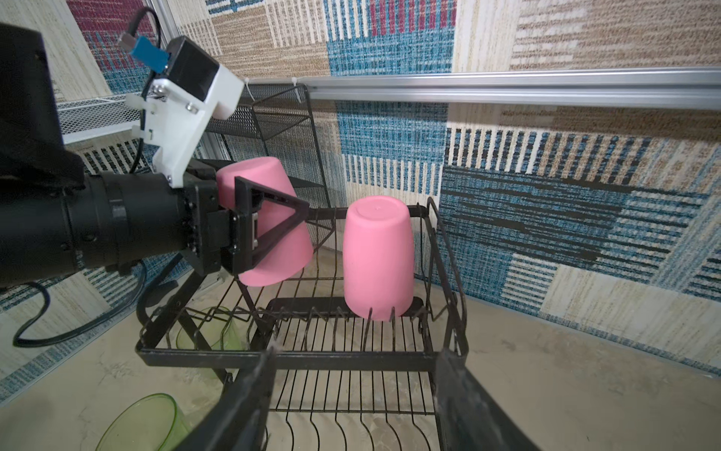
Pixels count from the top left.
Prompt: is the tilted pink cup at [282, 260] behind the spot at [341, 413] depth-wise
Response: no

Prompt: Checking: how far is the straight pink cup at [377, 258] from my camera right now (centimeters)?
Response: approximately 23.1 centimeters

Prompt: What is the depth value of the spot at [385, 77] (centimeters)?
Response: approximately 36.4 centimeters

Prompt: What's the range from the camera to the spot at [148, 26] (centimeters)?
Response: approximately 56.4 centimeters

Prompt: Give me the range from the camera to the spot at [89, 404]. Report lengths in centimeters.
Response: approximately 42.2 centimeters

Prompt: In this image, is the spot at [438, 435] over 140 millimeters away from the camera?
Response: yes

